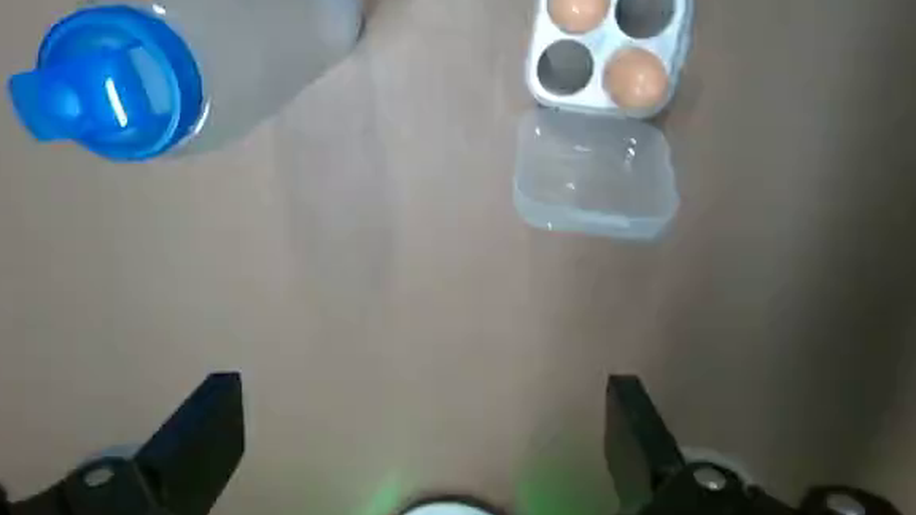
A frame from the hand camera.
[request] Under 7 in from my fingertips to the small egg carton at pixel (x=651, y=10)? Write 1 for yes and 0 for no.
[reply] 0
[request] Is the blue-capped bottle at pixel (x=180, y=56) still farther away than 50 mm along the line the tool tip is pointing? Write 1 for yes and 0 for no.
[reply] 1
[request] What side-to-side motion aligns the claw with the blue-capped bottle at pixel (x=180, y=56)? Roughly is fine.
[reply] My estimate is 11 cm left.
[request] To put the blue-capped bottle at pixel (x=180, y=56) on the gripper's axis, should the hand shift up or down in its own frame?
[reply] It's up.
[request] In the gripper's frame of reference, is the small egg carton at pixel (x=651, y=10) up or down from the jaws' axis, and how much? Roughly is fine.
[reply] Move 14 cm up.
